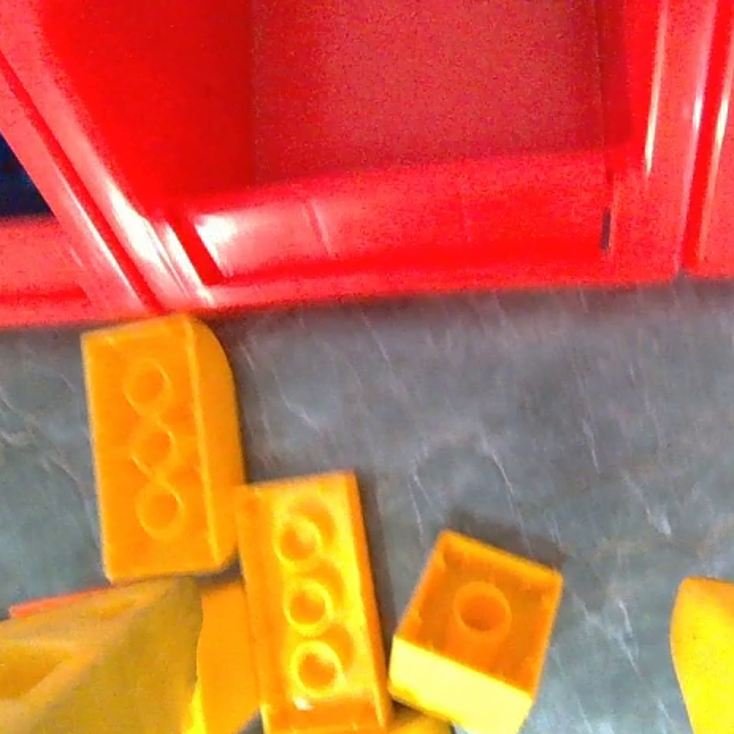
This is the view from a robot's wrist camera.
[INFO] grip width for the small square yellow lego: 32 mm
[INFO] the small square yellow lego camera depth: 138 mm
